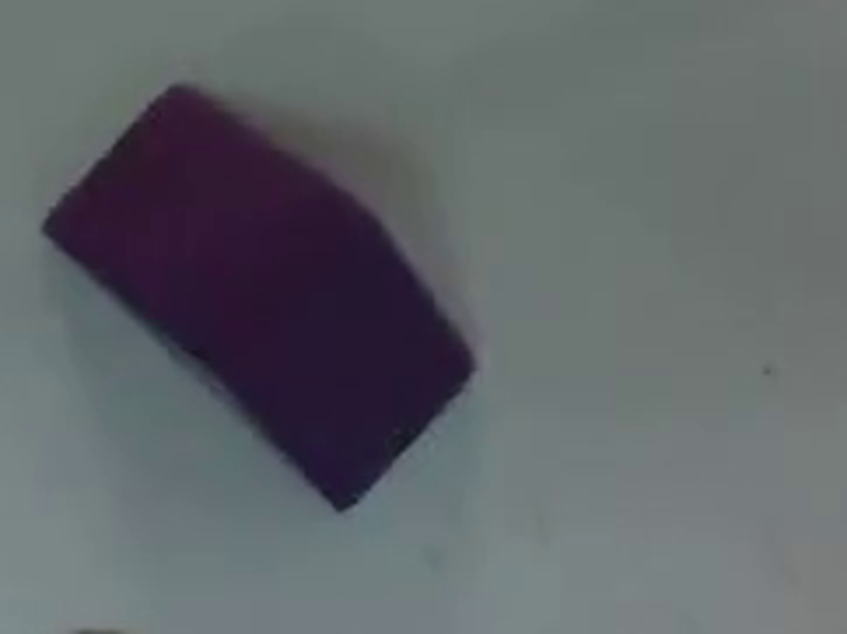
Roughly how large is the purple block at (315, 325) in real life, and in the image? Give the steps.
Real size ~ 6.0 cm
Edges: (120, 140), (425, 429)
Apparent size = sqrt((425 - 120)**2 + (429 - 140)**2) = 420 px
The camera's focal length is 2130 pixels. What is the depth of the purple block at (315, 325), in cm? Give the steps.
Distance = focal length * real size / apparent size = 2130 * 6.0 / 420 = 30.4 cm
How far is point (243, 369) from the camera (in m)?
0.287
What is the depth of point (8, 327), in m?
0.298
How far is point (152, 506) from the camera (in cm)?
29.8
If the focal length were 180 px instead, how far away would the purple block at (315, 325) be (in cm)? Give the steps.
Distance = focal length * real size / apparent size = 180 * 6.0 / 420 = 2.6 cm
